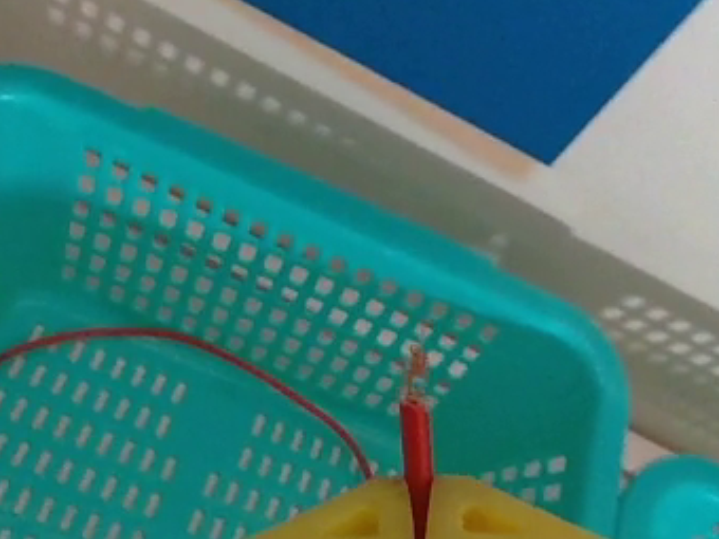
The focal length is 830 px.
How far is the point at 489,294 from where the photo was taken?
30.2cm

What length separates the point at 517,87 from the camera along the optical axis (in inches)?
11.07

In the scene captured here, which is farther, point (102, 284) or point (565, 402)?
point (102, 284)

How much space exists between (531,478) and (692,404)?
139 mm

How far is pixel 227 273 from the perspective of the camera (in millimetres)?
324

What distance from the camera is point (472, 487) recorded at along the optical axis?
9.0 centimetres

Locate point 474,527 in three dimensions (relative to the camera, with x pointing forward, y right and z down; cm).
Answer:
(8.3, 1.1, 2.5)

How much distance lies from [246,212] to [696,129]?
6.19 inches

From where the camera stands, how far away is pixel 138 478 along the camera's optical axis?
337 mm

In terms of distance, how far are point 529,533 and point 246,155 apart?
0.766ft

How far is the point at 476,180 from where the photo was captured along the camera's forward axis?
1.078 ft

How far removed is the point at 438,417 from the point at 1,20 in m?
0.254

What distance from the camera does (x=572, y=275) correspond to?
0.356m

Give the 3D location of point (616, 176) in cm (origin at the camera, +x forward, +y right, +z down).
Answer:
(29.8, 9.4, -3.4)

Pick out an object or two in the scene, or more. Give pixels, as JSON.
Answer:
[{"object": "red cable", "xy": [419, 436]}]

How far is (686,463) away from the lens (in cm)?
29.6

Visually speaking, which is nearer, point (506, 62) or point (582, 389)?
point (506, 62)

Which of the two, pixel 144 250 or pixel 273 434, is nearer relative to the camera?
pixel 144 250
